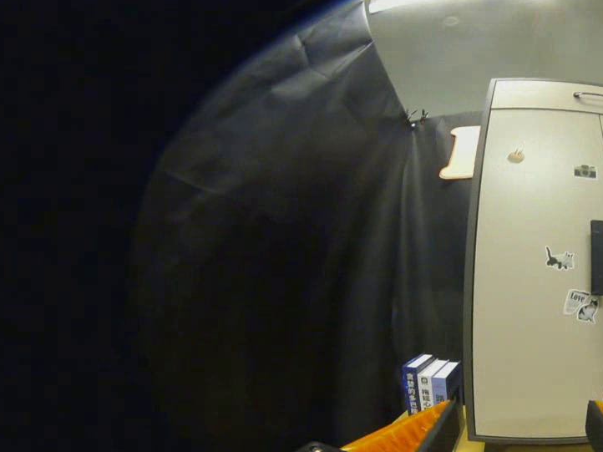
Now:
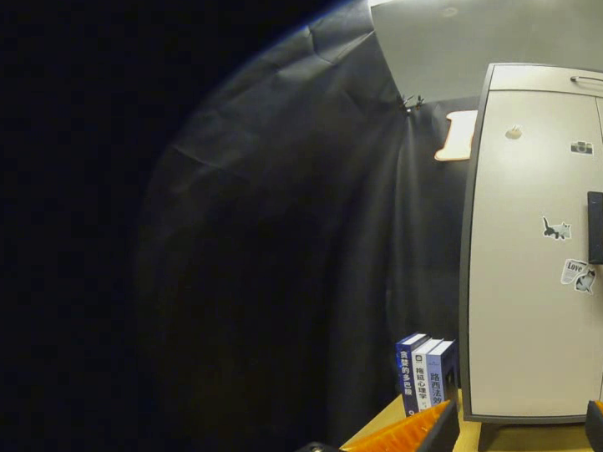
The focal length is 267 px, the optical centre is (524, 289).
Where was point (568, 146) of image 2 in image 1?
[571, 170]
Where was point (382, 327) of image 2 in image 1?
[389, 348]
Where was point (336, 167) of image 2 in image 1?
[339, 188]
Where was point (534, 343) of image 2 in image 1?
[536, 370]
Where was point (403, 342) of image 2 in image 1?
[409, 364]
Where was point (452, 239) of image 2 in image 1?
[457, 258]
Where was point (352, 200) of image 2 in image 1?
[357, 220]
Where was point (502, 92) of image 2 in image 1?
[504, 110]
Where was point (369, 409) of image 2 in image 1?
[375, 425]
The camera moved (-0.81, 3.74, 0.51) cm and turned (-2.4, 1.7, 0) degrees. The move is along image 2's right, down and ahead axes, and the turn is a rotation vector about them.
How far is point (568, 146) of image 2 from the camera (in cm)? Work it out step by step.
Same point in image 1: (571, 170)
Lens distortion: too large to triangulate
Depth: about 44.2 cm
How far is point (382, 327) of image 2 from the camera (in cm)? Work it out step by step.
Same point in image 1: (389, 348)
Lens distortion: too large to triangulate
Depth: about 82.3 cm
